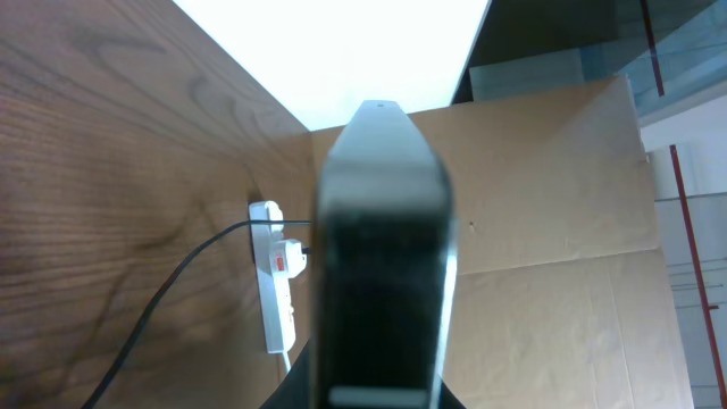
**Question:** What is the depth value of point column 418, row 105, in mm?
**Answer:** Roughly 861 millimetres.

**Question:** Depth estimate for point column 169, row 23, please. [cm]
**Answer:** It's roughly 37.3 centimetres from the lens.

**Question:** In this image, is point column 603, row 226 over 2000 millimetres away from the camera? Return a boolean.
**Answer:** False

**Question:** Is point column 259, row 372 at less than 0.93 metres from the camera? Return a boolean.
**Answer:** True

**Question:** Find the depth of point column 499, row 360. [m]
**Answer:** It's roughly 0.862 metres from the lens.

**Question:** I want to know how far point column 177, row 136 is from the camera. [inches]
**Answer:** Depth: 14.2 inches.

